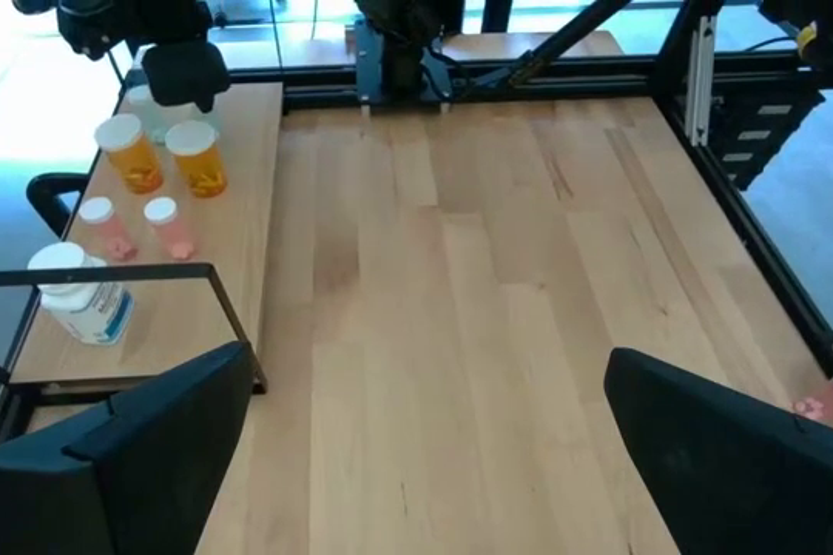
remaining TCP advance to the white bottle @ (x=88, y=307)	25.1 centimeters
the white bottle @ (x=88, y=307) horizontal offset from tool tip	left: 23.7 centimeters
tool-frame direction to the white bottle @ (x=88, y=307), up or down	down
